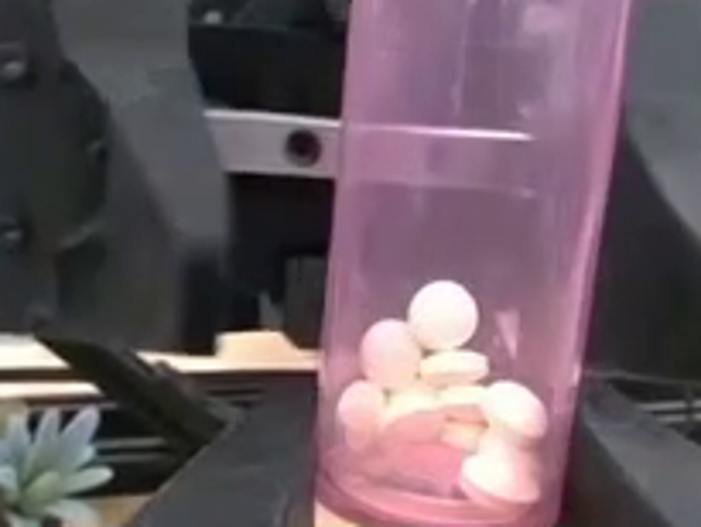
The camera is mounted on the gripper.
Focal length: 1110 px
**What's the length of the vector from the pink bottle at pixel <456, 135> to pixel <466, 299>? Reply in plain English.**
The distance from the pink bottle at pixel <456, 135> to pixel <466, 299> is 0.5 in.

**For this image, determine the depth of pixel <678, 32>. Reply in plain English.**
The distance from the camera to pixel <678, 32> is 6.2 in.

**From the camera's point of view, which is nearer: pixel <107, 299> or the pink bottle at pixel <456, 135>? Reply in plain English.**
In the comparison between pixel <107, 299> and the pink bottle at pixel <456, 135>, the closer to the camera is the pink bottle at pixel <456, 135>.

